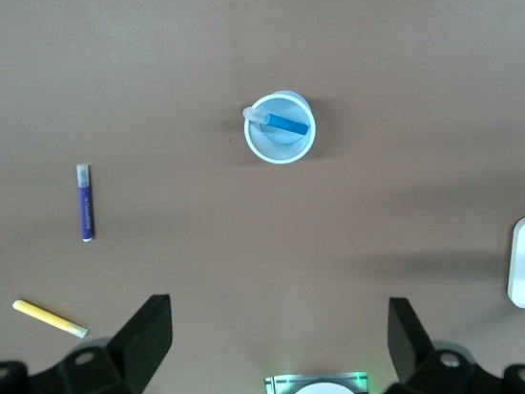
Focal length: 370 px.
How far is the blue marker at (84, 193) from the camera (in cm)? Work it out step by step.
Physical size ~ 12.9 cm
Endpoints: (82, 163), (88, 240)
Apparent size = sqrt((88 - 82)**2 + (240 - 163)**2) = 77 px
Depth = focal length * physical size / apparent size = 370 * 12.9 / 77 = 62.0 cm
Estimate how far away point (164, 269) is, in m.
0.636
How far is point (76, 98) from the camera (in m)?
0.557
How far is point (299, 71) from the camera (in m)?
0.541
